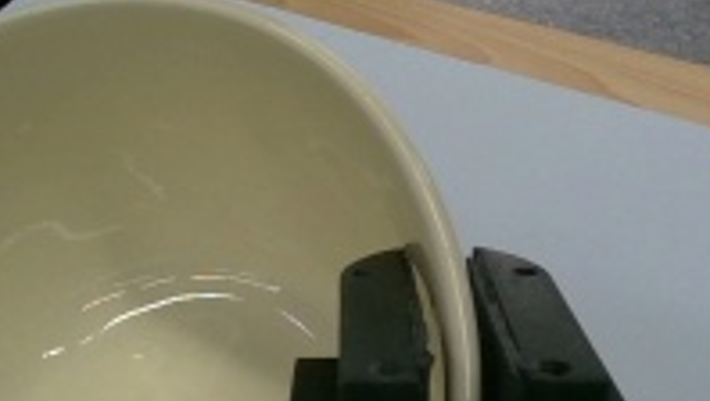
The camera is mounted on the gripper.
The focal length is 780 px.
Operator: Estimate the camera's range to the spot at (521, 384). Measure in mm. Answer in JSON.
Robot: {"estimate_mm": 74}
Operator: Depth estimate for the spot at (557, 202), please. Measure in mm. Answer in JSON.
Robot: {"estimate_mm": 329}
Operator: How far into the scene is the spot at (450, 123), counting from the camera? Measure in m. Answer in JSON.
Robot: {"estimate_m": 0.372}
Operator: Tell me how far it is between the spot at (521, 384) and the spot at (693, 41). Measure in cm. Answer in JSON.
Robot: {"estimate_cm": 156.0}
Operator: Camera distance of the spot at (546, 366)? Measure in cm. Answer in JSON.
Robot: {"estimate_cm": 7.6}
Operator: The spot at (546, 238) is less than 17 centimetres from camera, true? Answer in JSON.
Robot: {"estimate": false}
